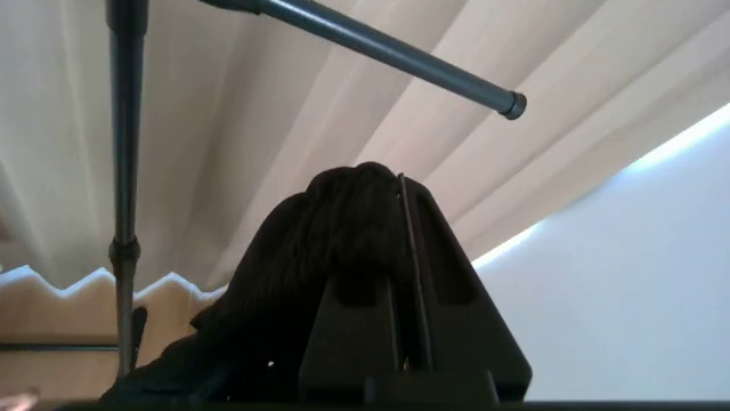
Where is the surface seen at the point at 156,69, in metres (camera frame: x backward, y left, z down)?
(-0.615, 0.349, -0.231)

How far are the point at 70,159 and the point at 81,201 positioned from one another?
0.473 feet

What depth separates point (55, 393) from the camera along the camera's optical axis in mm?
932

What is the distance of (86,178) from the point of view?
0.787 m

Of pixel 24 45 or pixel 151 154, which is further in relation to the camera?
pixel 151 154

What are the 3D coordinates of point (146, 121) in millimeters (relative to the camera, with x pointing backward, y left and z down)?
(-690, 411, -160)

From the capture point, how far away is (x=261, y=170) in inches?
33.16

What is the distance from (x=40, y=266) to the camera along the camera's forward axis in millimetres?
962

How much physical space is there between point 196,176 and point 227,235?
0.247m

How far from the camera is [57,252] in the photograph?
944 millimetres

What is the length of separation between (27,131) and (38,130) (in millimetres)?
16

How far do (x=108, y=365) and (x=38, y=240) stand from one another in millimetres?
396

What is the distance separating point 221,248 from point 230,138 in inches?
17.00

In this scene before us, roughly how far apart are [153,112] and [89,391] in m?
0.801

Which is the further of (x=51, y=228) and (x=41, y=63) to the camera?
(x=51, y=228)

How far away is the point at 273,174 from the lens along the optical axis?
2.795 feet

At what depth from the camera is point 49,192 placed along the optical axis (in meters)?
0.782

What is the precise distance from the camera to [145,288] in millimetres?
1180

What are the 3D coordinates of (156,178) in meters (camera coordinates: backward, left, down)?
(-0.818, 0.463, -0.061)

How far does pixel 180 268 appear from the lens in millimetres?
1151
